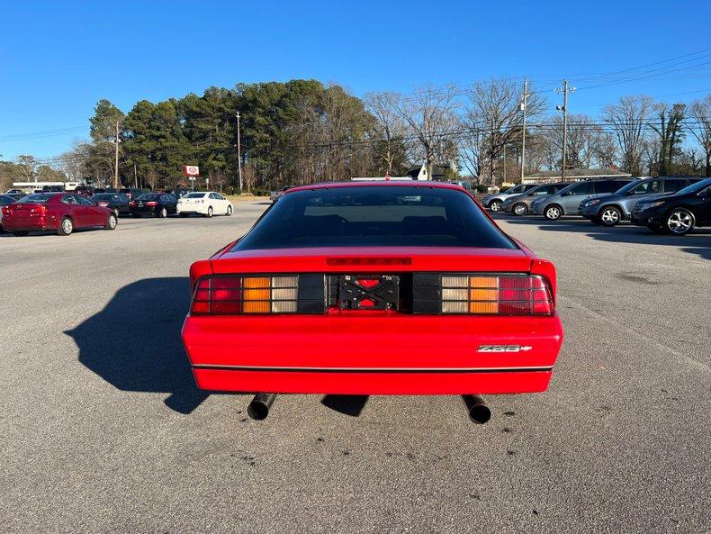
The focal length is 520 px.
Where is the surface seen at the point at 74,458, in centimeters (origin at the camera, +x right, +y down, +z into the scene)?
(-154, 105, 285)

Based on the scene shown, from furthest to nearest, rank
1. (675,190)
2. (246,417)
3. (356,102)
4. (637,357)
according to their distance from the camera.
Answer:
(356,102), (675,190), (637,357), (246,417)

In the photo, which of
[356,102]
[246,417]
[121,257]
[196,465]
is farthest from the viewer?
[356,102]

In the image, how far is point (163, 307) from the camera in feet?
20.9

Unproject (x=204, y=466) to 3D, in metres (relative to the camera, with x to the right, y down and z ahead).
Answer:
(-0.80, 1.06, 2.76)

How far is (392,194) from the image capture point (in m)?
3.95

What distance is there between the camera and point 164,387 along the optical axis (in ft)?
12.5

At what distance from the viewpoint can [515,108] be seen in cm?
6278

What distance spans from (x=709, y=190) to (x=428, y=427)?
13594mm

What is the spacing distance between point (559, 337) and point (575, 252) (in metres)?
9.39

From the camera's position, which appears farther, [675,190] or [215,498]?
[675,190]

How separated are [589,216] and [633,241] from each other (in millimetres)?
6199

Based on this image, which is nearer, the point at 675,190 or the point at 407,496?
the point at 407,496

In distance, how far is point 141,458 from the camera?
284cm

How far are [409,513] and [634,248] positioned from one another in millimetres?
11195

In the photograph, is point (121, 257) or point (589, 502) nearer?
point (589, 502)

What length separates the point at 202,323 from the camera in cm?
273

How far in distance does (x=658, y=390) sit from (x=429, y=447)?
189 centimetres

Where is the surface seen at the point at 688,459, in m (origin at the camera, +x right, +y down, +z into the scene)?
(1.76, 1.02, 2.75)

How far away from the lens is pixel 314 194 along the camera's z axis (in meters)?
4.01

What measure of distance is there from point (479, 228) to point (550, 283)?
787 millimetres

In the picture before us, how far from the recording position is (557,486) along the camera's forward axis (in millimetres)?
2547

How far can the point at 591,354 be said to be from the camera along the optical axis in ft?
14.8
